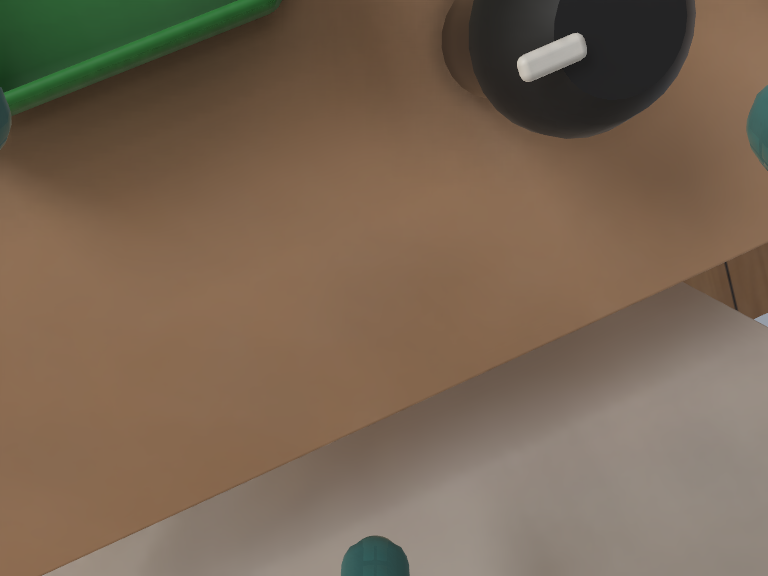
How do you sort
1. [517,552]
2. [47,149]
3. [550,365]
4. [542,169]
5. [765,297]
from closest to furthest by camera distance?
[47,149], [542,169], [517,552], [550,365], [765,297]

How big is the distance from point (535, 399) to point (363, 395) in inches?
5.91

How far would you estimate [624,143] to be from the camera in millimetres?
252

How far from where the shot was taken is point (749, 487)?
0.893 feet

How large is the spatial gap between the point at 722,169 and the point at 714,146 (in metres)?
0.010

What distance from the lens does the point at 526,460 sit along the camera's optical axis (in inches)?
13.38

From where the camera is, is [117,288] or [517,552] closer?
[117,288]

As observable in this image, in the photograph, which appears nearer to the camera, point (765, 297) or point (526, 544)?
point (526, 544)

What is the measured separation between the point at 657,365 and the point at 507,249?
0.159 metres

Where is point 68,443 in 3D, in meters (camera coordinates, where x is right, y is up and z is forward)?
(-0.121, -0.060, 0.255)

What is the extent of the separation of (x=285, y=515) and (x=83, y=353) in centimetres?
18.0

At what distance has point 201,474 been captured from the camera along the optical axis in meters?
0.268

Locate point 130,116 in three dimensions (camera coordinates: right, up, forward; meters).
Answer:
(-0.084, 0.057, 0.221)

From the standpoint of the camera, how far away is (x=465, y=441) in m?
0.374

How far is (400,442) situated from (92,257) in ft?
0.734

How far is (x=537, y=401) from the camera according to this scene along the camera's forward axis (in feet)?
1.247

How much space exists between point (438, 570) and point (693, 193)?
7.66 inches

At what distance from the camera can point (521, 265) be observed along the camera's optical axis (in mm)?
261

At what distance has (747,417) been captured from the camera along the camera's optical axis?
12.06 inches

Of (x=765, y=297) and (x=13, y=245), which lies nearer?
(x=13, y=245)

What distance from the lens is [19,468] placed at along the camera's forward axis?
0.835 ft

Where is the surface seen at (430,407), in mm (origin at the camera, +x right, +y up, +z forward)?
(29, -75, 418)

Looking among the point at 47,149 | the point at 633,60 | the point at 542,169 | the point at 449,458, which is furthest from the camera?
the point at 449,458
